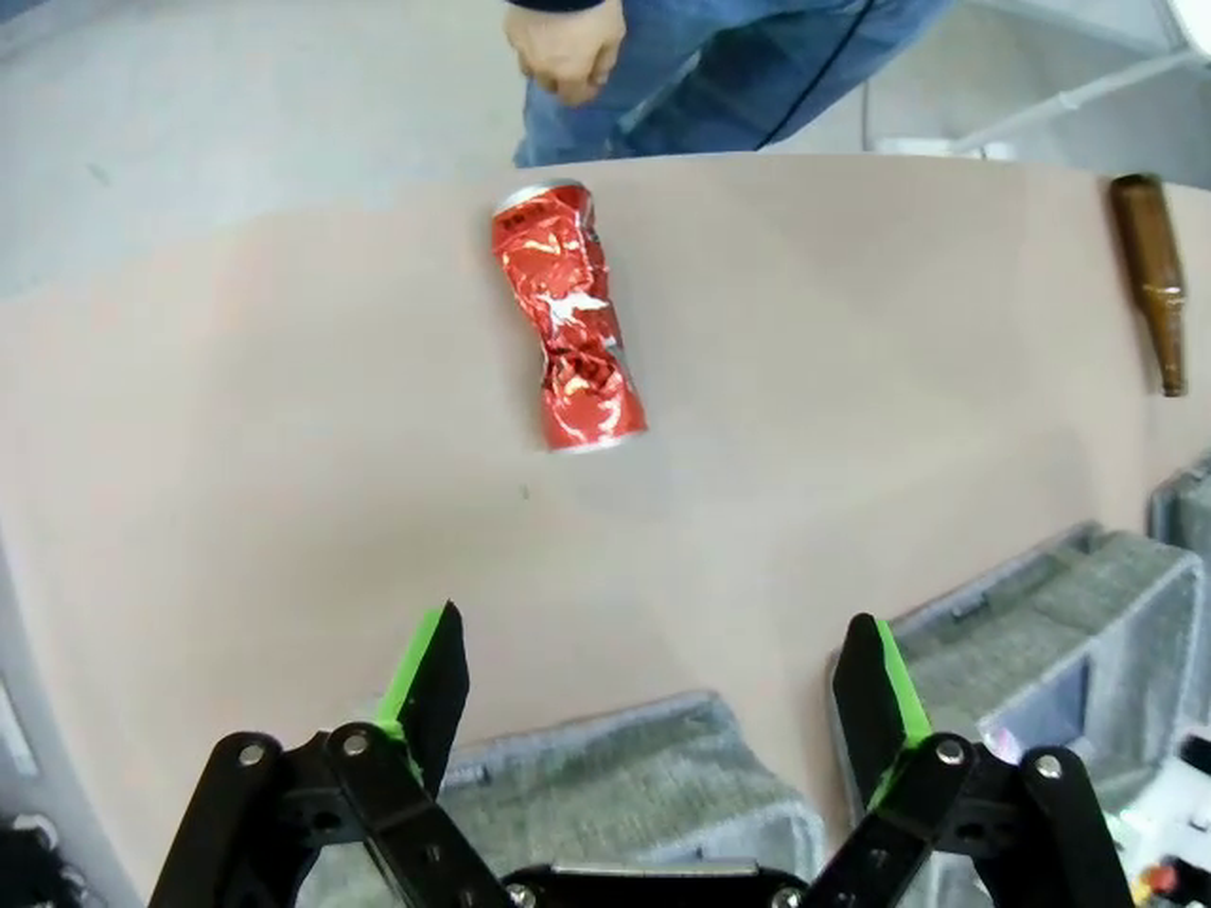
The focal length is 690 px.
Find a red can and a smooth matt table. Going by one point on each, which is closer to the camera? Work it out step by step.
Red can: pixel (568, 318), depth ≈ 31.3 cm
Smooth matt table: pixel (852, 415), depth ≈ 39.9 cm
Comparison: 31.3 < 39.9
Closer to the camera: red can
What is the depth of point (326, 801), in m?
0.09
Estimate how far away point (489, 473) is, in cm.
35.5
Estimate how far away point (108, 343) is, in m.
0.30
